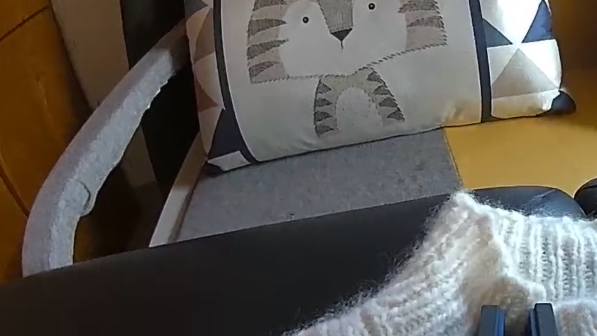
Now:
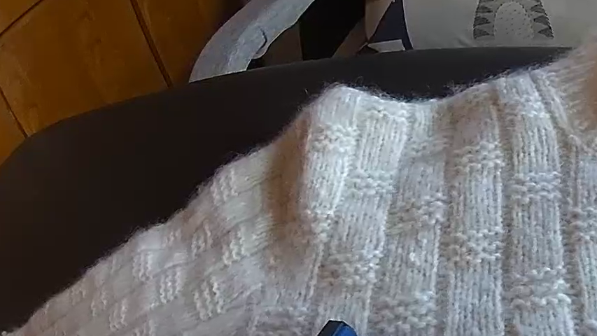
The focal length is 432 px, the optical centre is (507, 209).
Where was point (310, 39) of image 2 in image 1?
[157, 153]
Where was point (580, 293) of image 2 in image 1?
out of view
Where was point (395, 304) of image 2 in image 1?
out of view
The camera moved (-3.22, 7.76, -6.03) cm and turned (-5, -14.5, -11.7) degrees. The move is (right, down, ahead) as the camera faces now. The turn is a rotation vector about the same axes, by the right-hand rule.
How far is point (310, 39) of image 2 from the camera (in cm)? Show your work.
In image 1: (157, 153)
Lens distortion: too large to triangulate
Depth ≈ 79.6 cm
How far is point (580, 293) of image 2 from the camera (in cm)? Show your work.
In image 1: out of view, so can't triangulate
Depth ≈ 12.0 cm
